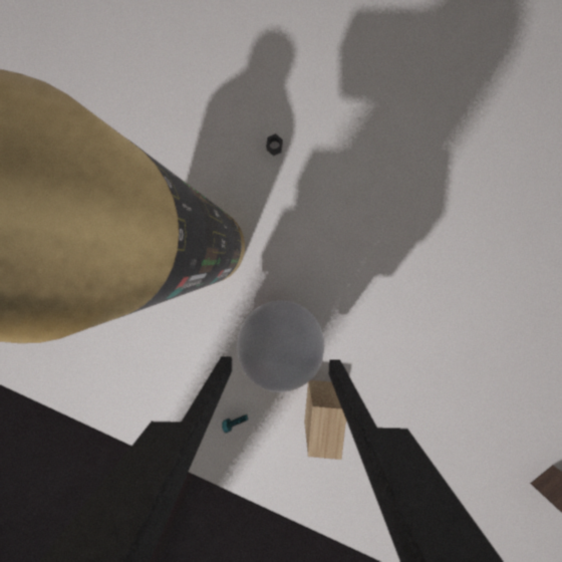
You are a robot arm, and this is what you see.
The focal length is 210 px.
The bottle near (93, 221) and the block near (323, 422) are 188 mm apart.
The distance of the point at (440, 149) from the nut near (271, 141) is about 141 mm.
The segment joining the bolt near (230, 423) and the point at (367, 416) has a length of 157 mm.
Of the nut near (271, 141) and the ball near (280, 346), the one sitting further away is the nut.
Of the block near (323, 422) and the bolt near (230, 423), the camera is farther from the bolt.
distance from the ball near (280, 346) to the point at (561, 187) is roughly 268 mm
From the camera's viewpoint, the closer of the bottle near (93, 221) and the point at (322, 81) is the bottle near (93, 221).
